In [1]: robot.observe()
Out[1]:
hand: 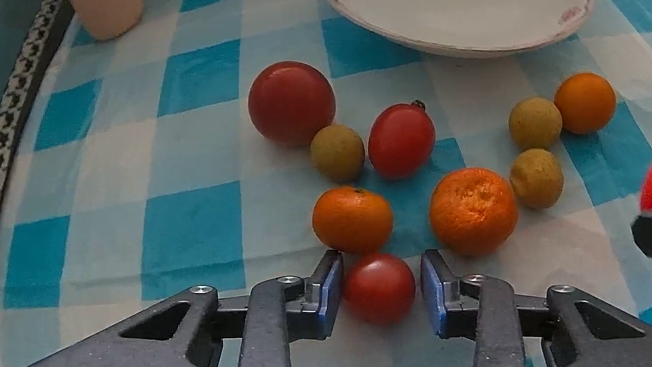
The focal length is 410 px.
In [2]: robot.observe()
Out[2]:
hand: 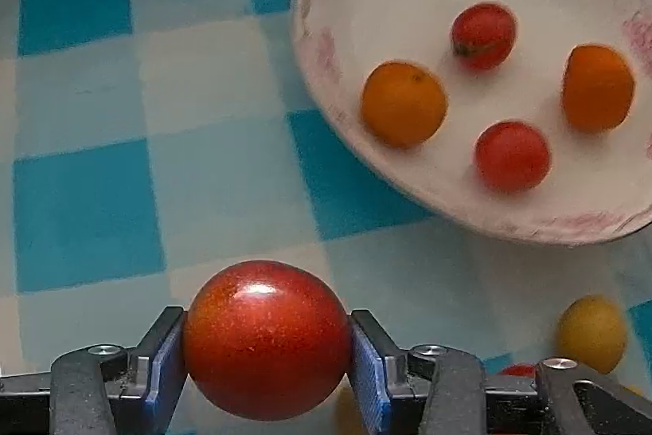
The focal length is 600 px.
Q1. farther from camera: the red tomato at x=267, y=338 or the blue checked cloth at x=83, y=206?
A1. Farther: the blue checked cloth

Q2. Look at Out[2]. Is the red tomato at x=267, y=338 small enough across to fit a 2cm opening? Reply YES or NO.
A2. NO

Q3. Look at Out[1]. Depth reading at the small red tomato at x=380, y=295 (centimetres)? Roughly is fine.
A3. Roughly 14cm from the viewpoint.

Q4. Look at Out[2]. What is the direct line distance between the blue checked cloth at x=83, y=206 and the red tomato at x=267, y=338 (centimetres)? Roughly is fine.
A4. They're about 12cm apart.

